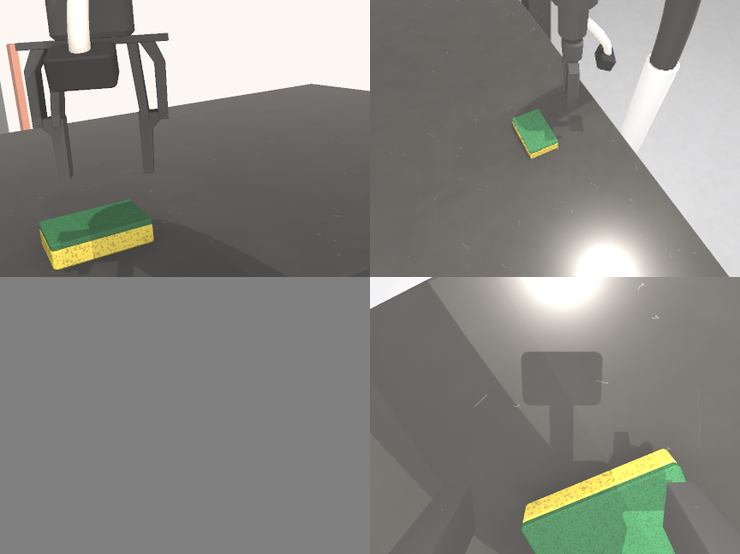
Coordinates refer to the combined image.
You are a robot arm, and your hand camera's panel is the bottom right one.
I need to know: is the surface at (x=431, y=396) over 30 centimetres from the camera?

No.

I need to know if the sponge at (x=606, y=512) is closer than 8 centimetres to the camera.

No.

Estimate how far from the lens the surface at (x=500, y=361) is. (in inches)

Approximately 7.1 inches.

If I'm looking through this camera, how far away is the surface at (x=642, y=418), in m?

Close to 0.189 metres.

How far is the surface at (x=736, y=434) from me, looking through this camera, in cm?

19.1 centimetres, roughly.

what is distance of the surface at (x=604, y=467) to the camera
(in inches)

Its depth is about 7.9 inches.

